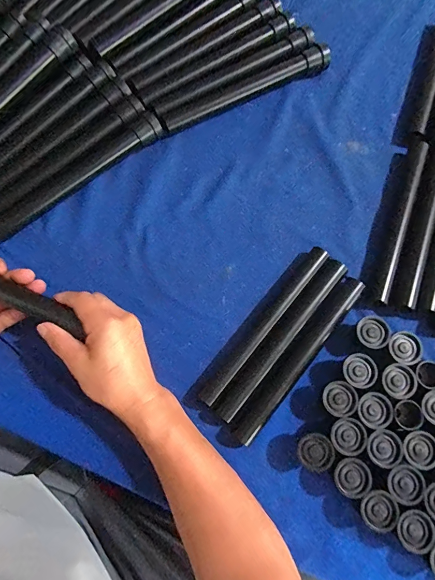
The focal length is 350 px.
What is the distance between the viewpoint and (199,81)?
0.474 meters

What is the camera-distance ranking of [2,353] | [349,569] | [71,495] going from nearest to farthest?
[349,569] < [2,353] < [71,495]

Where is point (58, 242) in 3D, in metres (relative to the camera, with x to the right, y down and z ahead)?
(-0.198, -0.060, 0.432)

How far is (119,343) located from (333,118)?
41.1 cm

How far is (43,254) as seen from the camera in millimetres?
430

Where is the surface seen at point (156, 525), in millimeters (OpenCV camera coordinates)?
(-79, 306, 451)

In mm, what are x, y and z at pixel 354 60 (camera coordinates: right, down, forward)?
(197, -330, 498)

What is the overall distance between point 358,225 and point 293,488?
1.020ft

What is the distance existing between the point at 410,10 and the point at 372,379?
552mm

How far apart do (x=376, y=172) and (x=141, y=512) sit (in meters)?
0.540

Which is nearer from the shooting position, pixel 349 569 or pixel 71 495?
pixel 349 569

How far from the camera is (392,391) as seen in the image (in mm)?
358

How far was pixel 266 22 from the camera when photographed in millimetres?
488

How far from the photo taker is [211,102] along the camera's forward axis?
472mm

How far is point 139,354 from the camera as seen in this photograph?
338 mm

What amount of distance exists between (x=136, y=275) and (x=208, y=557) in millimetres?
293

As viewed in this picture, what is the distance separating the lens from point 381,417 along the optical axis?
351 millimetres

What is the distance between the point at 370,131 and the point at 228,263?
27.1 cm

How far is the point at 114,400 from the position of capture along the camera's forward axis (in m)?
0.321

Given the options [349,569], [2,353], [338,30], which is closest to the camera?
[349,569]

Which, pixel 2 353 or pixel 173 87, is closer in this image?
pixel 2 353

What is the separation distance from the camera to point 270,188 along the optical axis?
1.492 ft

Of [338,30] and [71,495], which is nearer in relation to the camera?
[71,495]
